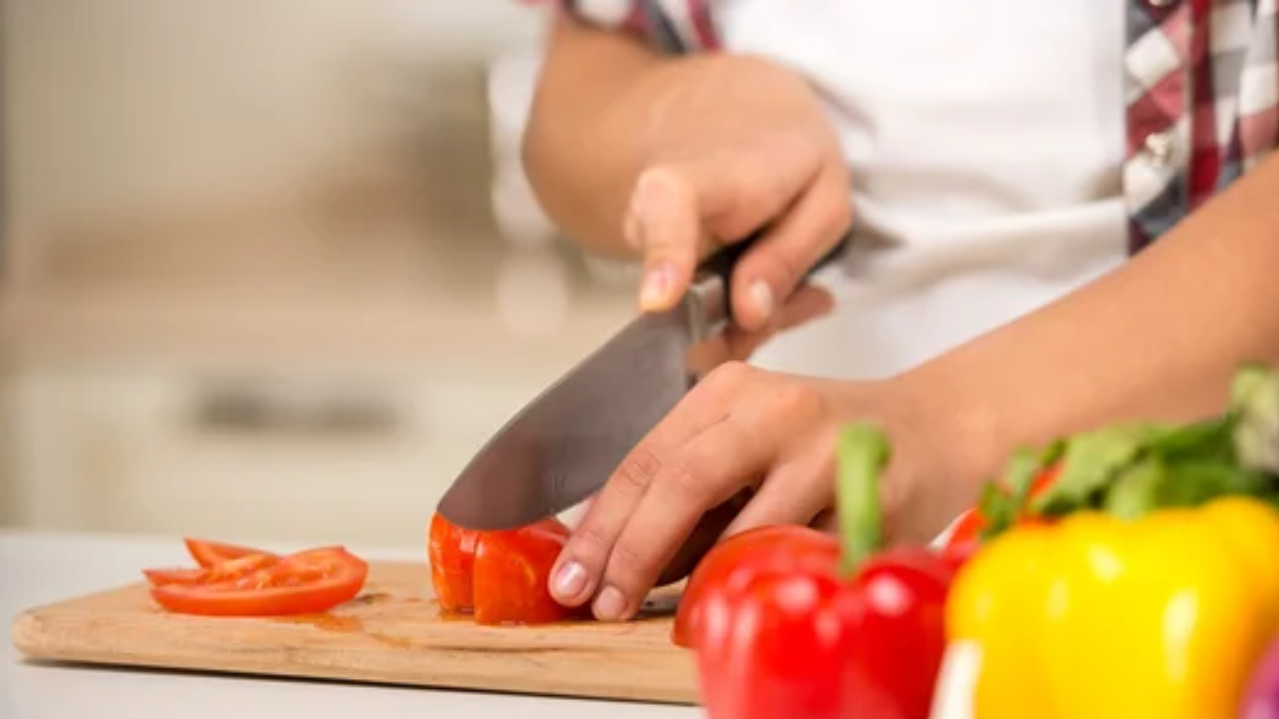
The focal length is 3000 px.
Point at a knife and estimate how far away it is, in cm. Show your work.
Position in the image: (600, 408)
Edges: (462, 526), (845, 236)
Span in pixels = √((845 - 462)² + (526 - 236)²) = 480 px
Real span ≈ 17.7 cm
Distance from the camera = focal length · real span / span in pixels = 3000 · 17.7 / 480 = 110.6 cm
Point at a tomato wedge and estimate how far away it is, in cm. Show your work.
Position in the image: (258, 582)
Edges: (150, 590), (367, 577)
Span in pixels = √((367 - 150)² + (590 - 577)²) = 217 px
Real span ≈ 7.9 cm
Distance from the camera = focal length · real span / span in pixels = 3000 · 7.9 / 217 = 109.2 cm
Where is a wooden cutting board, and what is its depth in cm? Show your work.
Position in the image: (371, 646)
Edges: (18, 626), (691, 661)
Span in pixels = √((691 - 18)² + (661 - 626)²) = 674 px
Real span ≈ 22.7 cm
Distance from the camera = focal length · real span / span in pixels = 3000 · 22.7 / 674 = 101.0 cm
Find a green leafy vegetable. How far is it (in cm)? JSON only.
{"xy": [1182, 477], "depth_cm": 76.6}
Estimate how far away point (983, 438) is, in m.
1.111
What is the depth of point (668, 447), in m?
1.053
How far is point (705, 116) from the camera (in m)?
1.368
